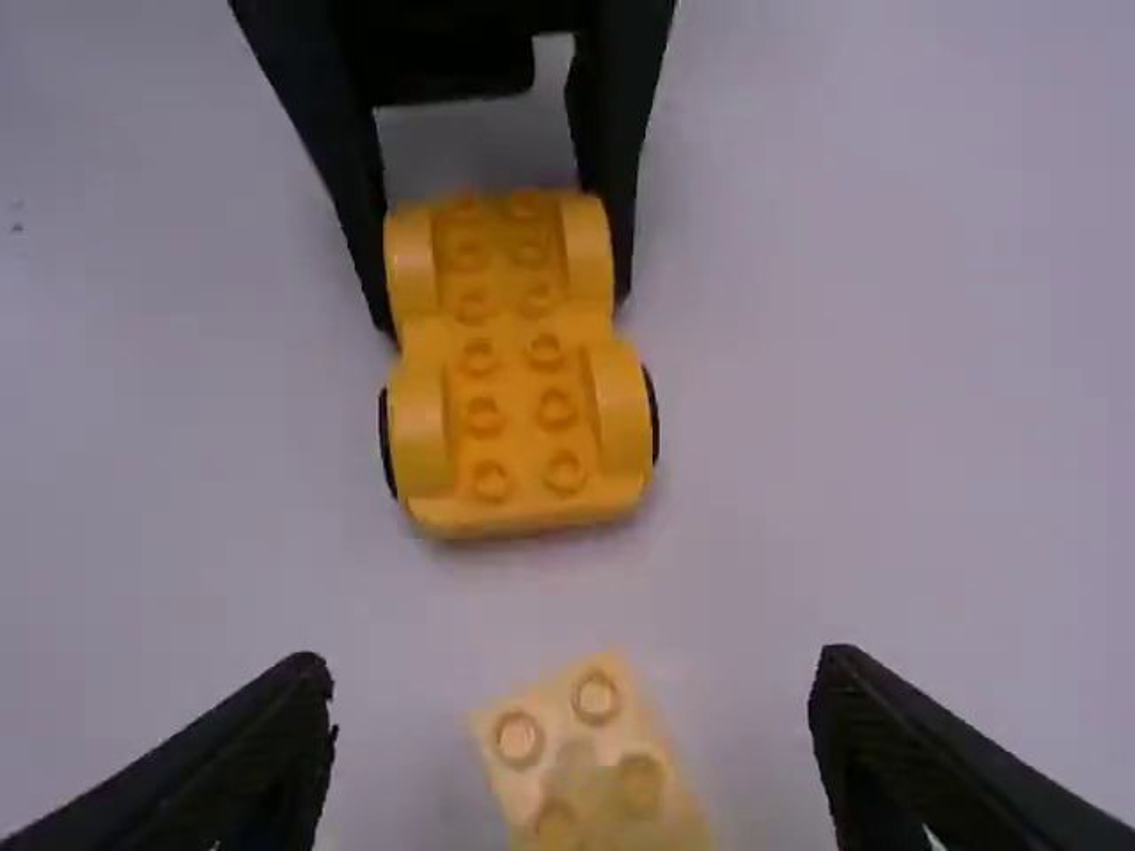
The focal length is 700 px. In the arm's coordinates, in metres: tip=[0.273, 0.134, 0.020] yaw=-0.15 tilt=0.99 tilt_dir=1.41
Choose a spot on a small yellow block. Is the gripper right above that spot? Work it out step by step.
Small yellow block: pixel (580, 766)
Spot straight below the gripper: (573, 733)
Gap right in the picture ≈ 0.002 m
Gap up in the picture ≈ -0.005 m
Picture right, in the arm's axes = (cos(yaw), sin(yaw)) = (cos(-0.15), sin(-0.15)) = (0.989, -0.149)
Picture up, in the arm's axes = (-sin(yaw), cos(yaw)) = (0.149, 0.989)
Move = gap right × picture right + gap up × picture up = 0.002 × (0.989, -0.149) + (-0.005) × (0.149, 0.989) = (0.001, -0.005) m
New position = tip + move = (0.273, 0.134) + (0.001, -0.005) = (0.274, 0.129) m
Distance to move = √(0.001² + (-0.005)²) = 0.005 m
Lined up (within 0.02 m)? 0.005 < 0.02, so yes
